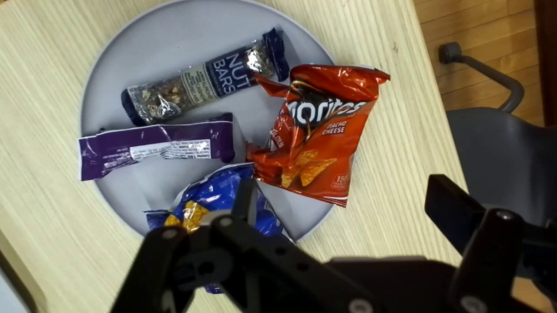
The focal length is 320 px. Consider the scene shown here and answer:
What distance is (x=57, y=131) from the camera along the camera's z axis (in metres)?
0.314

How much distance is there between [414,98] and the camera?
1.047 feet

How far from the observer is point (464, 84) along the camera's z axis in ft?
3.405

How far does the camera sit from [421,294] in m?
0.080

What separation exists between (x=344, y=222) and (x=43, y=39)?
1.139 feet

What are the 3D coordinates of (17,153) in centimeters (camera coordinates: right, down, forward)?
(-26.5, 0.0, 31.9)

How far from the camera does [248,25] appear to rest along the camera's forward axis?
0.947 ft

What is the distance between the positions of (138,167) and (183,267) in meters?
0.252

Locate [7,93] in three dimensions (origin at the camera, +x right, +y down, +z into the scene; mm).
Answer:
(-261, -57, 302)

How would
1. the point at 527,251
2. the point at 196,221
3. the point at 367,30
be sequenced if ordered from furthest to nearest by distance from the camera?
1. the point at 367,30
2. the point at 196,221
3. the point at 527,251

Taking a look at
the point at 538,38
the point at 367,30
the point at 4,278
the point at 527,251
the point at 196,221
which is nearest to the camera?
the point at 527,251

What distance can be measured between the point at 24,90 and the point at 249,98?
214 millimetres

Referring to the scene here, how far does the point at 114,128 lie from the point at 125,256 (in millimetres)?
149

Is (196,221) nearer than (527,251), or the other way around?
(527,251)

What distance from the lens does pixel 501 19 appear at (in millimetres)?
987

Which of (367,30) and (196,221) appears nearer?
(196,221)

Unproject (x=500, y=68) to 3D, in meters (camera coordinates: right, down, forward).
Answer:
(0.711, -0.273, 1.031)

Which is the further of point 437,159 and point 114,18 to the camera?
point 437,159

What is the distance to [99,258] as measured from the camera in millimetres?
356

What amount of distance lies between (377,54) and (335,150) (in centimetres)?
10.6

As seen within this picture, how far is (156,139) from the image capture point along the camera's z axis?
0.285 m

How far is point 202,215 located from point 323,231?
0.145 m

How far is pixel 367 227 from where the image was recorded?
359mm
